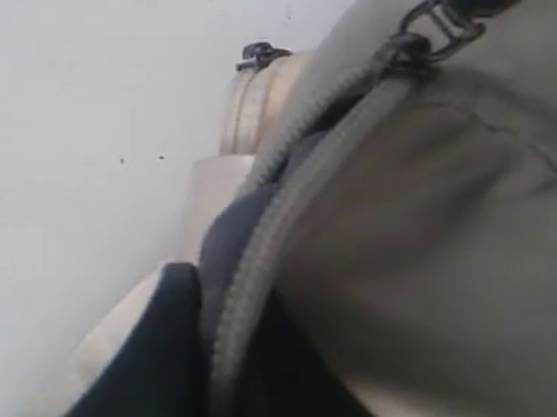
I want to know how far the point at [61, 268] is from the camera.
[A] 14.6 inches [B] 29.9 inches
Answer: [A] 14.6 inches
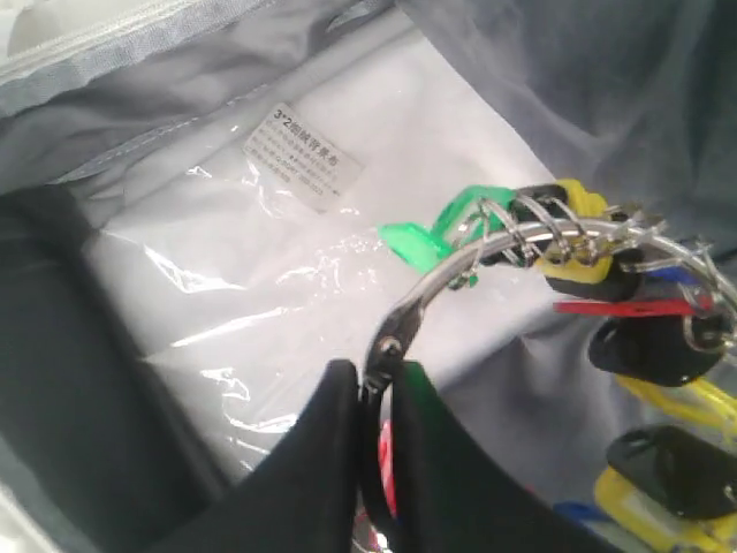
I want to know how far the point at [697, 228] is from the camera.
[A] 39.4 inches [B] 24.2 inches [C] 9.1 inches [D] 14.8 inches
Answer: [C] 9.1 inches
